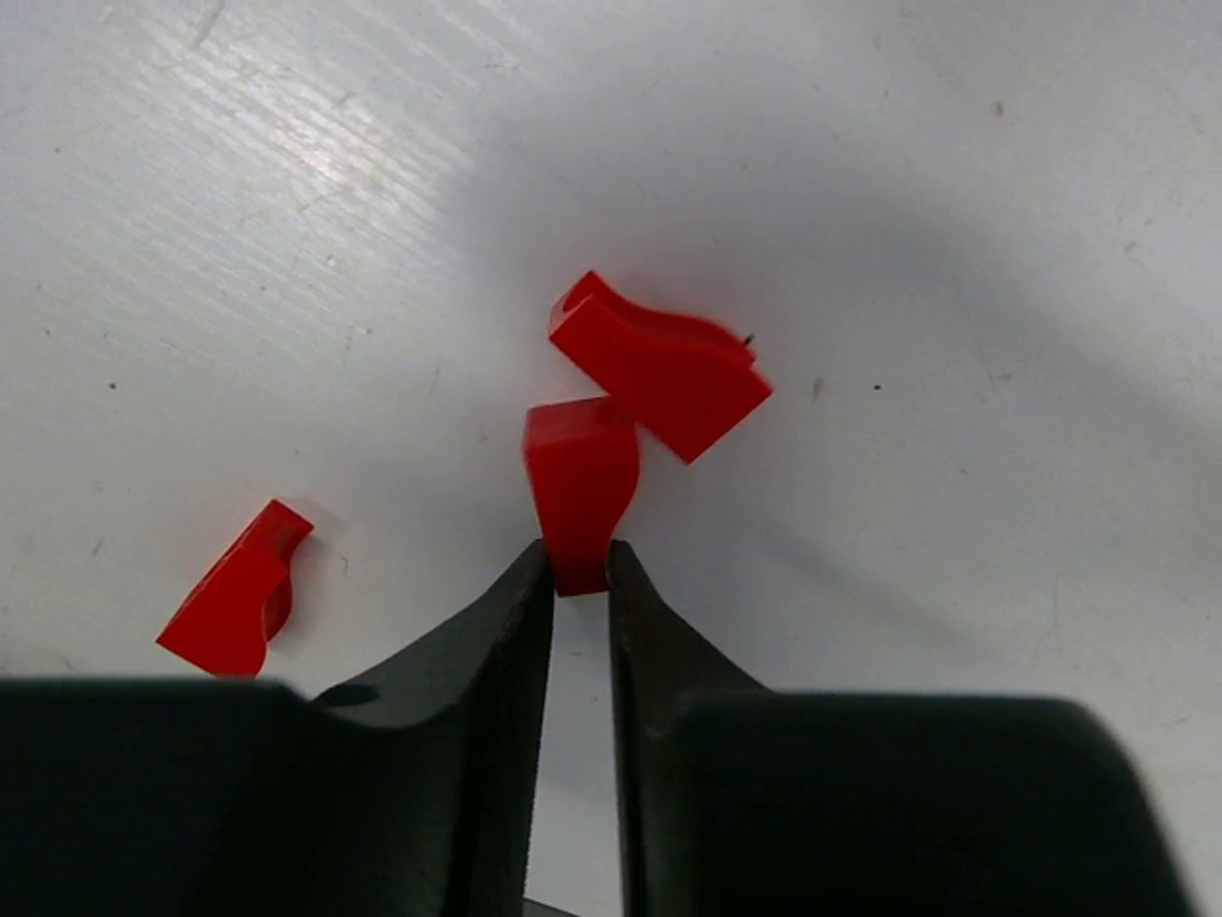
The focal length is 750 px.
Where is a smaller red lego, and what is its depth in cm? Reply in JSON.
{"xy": [579, 444], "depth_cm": 12.1}
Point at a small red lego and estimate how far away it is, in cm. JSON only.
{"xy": [680, 373], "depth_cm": 11.9}
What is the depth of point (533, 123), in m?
0.110
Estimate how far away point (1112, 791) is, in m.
0.032
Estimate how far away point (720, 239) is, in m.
0.119
